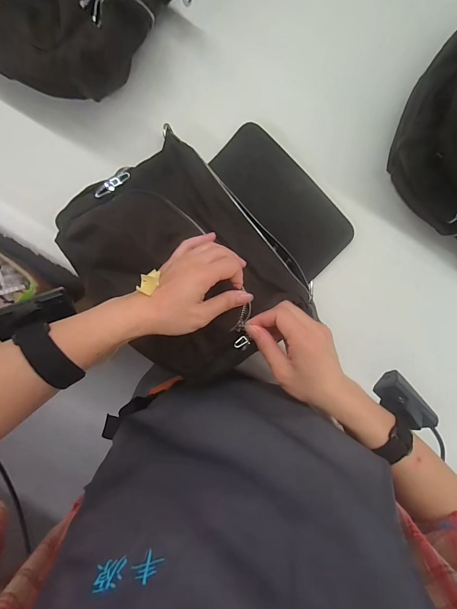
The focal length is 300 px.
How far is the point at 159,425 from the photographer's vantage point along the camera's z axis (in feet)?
0.999

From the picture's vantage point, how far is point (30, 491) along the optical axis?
0.941m

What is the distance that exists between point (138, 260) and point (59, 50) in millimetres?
246

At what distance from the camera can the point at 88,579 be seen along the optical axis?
0.541 feet

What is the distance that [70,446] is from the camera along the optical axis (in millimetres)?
1041

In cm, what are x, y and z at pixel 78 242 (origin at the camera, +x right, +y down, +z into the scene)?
(-17.1, -7.0, 35.7)

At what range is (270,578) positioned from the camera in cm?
16.5

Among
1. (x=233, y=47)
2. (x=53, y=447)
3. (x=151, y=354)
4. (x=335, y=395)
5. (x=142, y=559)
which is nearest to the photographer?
(x=142, y=559)

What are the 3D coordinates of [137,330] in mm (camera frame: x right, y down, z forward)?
(-83, 25, 279)

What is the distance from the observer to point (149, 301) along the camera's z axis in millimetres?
282

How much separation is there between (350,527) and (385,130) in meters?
0.491

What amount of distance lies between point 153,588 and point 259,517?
0.077 m

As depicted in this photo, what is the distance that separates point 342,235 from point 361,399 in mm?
238

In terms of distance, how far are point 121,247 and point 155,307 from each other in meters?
0.116

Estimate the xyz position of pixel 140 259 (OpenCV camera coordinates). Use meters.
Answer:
(-0.102, -0.051, 0.360)

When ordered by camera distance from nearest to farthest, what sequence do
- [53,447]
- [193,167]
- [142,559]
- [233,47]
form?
[142,559] < [193,167] < [233,47] < [53,447]

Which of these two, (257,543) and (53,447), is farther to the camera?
(53,447)

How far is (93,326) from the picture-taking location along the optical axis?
0.265m

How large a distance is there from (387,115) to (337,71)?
0.335 ft

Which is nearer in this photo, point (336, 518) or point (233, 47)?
point (336, 518)

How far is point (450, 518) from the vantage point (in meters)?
0.262

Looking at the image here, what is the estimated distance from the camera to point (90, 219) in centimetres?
35.5

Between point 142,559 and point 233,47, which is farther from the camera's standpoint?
point 233,47
